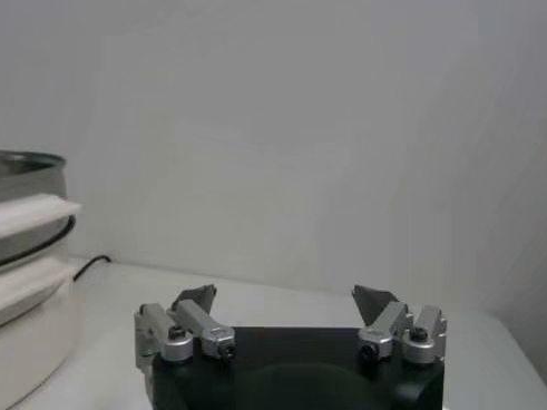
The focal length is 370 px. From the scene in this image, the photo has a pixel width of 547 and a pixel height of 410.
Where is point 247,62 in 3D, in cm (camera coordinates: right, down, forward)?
(-3.7, -20.7, 53.1)

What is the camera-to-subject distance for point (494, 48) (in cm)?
45.2

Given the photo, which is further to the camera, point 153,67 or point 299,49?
point 153,67

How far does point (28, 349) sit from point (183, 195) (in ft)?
1.048

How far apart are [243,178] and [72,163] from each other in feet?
1.070

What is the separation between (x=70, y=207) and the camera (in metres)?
0.328

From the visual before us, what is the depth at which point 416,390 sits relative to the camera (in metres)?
0.130

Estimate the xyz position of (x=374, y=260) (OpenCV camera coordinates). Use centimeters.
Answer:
(15.4, 8.4, 55.5)

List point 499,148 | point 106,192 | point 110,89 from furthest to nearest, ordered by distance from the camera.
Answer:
point 106,192, point 110,89, point 499,148

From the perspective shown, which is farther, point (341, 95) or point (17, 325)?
point (341, 95)

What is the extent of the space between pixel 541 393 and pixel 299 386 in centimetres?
39.6

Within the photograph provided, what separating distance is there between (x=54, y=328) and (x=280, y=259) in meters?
0.328

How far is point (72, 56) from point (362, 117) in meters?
0.487

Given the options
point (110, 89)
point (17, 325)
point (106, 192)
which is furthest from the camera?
point (106, 192)

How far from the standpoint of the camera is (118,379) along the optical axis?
15.14 inches

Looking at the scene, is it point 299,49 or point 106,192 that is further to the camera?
point 106,192

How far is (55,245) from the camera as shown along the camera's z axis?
1.171 feet

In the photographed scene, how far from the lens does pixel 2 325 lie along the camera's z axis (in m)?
0.318

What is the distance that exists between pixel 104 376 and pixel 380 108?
1.545ft

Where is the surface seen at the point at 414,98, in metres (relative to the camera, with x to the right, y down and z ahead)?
(0.188, -0.142, 0.487)

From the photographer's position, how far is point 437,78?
47.5cm

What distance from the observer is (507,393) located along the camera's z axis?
0.382m

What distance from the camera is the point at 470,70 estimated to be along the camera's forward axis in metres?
0.464
